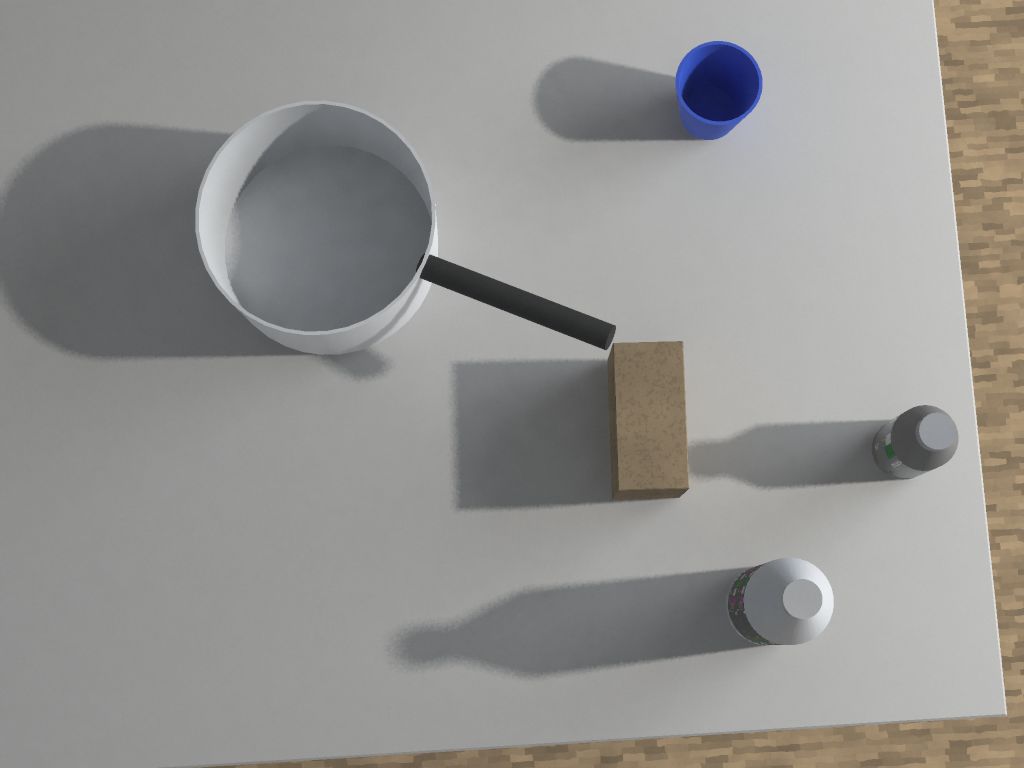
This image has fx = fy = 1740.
(1) Give me the depth of the surface at <343, 313>.
Solution: About 155 cm
(2) Give me the depth of the cup at <716, 88>.
Solution: About 158 cm
(3) Give me the depth of the pot at <338, 234>.
Solution: About 156 cm
(4) Give me the depth of the bottle at <915, 442>.
Solution: About 142 cm
(5) Give me the depth of the surface at <396, 147>.
Solution: About 150 cm
(6) Give me the depth of the surface at <391, 210>.
Solution: About 156 cm
(7) Say the depth of the surface at <223, 222>.
Solution: About 154 cm
